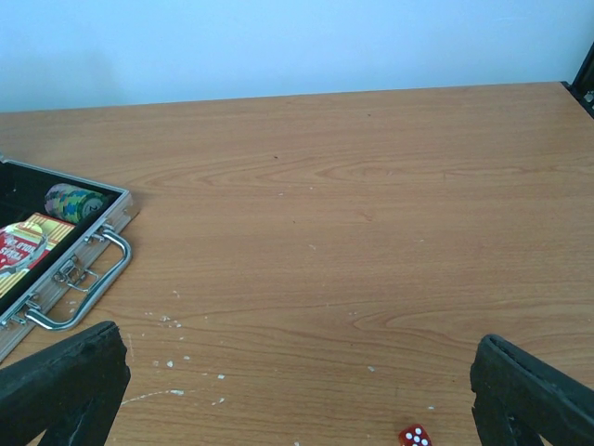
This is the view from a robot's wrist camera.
Question: gripper needs to close in on the dice at (411, 432) — up or down in the frame?
Answer: Down.

Question: Which side of the dice at (411, 432) is the metal handle at (97, 288) on in the image, left or right?
Answer: Left.

Question: If you start at the metal handle at (97, 288) and move toward the dice at (411, 432) in the picture, do you go down or up?
Answer: Down.

